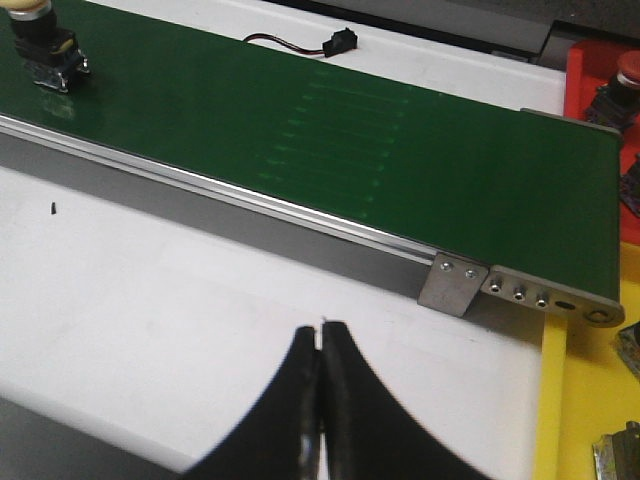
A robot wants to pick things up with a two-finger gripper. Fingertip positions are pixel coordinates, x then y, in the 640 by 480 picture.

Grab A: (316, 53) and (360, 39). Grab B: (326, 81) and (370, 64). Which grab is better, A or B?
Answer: A

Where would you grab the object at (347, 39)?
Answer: [[310, 46], [368, 43]]

